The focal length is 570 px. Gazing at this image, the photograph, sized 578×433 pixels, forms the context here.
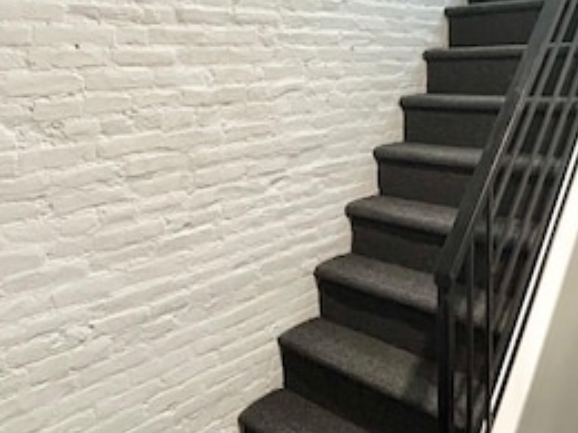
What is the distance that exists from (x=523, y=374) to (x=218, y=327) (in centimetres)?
98

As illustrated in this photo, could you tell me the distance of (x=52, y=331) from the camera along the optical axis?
5.41 feet

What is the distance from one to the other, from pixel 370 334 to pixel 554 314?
69 cm

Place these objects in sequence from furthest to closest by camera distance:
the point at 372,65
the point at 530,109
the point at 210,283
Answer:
the point at 372,65
the point at 210,283
the point at 530,109

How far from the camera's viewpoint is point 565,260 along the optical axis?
1705mm

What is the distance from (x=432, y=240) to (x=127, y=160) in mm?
1098

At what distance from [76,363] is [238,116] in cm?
87

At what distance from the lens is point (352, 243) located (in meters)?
2.39

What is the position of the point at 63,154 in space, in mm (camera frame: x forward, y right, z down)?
(1558, -591, -183)

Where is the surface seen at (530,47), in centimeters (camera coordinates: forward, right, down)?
(141, 65, -46)

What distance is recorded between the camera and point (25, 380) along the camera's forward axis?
1.63 metres

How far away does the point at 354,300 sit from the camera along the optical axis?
2.18 m

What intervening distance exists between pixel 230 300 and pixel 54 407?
599mm

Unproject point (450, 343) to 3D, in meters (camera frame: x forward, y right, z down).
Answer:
(1.34, 0.38, 0.28)

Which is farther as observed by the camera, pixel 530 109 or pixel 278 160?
pixel 278 160

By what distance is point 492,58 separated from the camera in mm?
2324

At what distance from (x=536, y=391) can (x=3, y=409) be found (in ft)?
4.65

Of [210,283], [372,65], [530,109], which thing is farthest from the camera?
[372,65]

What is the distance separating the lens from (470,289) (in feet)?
4.38

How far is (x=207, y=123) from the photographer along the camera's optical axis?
6.04 feet

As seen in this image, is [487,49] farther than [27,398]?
Yes

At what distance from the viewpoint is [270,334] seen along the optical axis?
7.18ft

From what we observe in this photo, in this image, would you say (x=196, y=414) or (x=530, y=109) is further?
(x=196, y=414)
